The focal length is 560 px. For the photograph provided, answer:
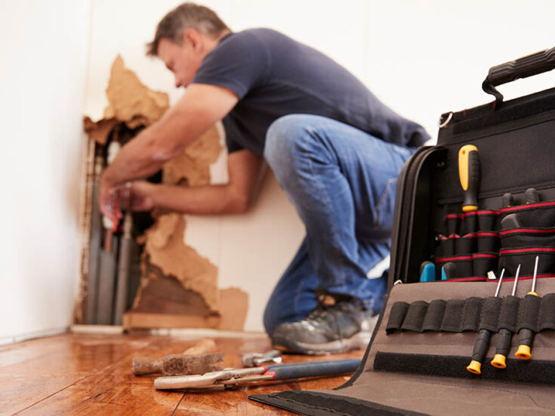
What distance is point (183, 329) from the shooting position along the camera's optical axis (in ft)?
7.92

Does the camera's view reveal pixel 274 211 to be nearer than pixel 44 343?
No

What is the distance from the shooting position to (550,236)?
0.96 meters

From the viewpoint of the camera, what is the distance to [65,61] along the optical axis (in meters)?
2.26

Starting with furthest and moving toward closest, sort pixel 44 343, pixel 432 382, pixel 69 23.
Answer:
pixel 69 23
pixel 44 343
pixel 432 382

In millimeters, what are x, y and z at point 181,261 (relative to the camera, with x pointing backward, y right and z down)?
(-2441, -415, 231)

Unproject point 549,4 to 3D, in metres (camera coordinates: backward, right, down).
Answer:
(-2.01, 0.99, -0.74)

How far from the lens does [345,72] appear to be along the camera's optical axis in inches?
84.2

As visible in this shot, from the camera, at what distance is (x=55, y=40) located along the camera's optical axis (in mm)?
2150

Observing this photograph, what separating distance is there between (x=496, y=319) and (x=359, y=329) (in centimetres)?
103

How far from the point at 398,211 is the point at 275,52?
1.07 meters

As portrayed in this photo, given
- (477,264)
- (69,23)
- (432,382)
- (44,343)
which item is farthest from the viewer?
(69,23)

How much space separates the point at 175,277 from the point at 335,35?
4.12 feet

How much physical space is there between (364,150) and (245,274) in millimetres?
811

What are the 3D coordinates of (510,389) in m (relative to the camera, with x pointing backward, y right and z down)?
(-0.77, 0.33, 0.25)

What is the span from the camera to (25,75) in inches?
73.7

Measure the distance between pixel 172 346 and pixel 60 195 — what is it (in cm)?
83

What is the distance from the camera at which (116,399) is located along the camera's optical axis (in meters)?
0.93

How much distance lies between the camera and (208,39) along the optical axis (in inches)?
89.8

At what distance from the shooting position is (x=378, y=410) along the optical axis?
754 millimetres

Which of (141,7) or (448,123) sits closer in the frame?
(448,123)

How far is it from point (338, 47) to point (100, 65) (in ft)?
3.48
